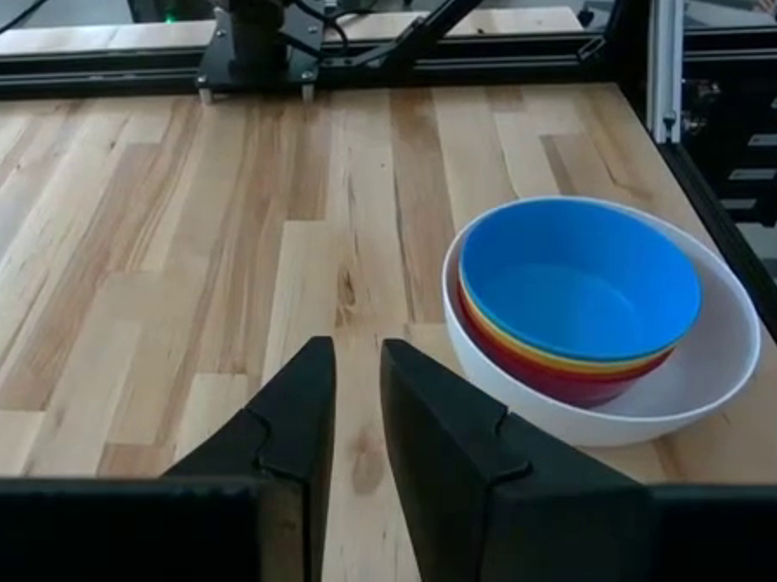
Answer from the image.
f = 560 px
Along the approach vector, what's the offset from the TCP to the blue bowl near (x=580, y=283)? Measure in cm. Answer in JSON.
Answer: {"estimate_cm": 23.2}
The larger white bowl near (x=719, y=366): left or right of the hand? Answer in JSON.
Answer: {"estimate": "right"}
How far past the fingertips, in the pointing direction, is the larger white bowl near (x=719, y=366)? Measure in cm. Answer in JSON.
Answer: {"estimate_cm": 15.8}
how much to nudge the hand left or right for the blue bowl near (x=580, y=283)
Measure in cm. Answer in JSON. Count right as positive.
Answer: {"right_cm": 16.0}
